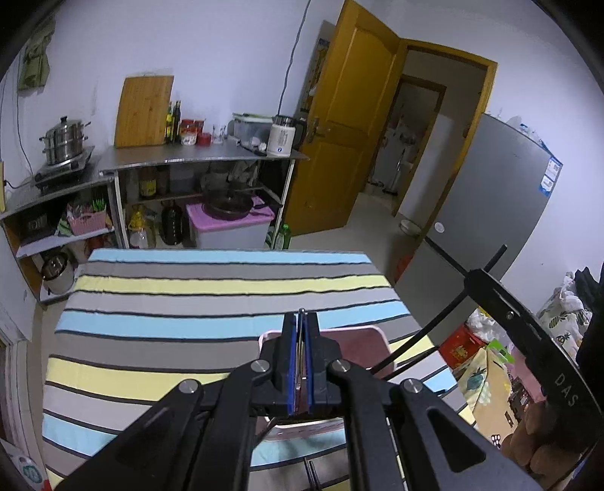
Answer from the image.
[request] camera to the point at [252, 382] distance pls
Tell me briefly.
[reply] 7.2 cm or so.
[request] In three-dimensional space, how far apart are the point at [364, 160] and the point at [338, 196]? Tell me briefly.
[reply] 40.8 cm
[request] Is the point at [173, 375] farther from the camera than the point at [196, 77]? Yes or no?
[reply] no
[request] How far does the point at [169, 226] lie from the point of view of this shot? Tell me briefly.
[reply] Roughly 139.4 cm.
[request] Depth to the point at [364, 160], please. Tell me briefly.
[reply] I'd say 183.8 cm.
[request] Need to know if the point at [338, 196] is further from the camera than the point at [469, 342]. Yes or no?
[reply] yes
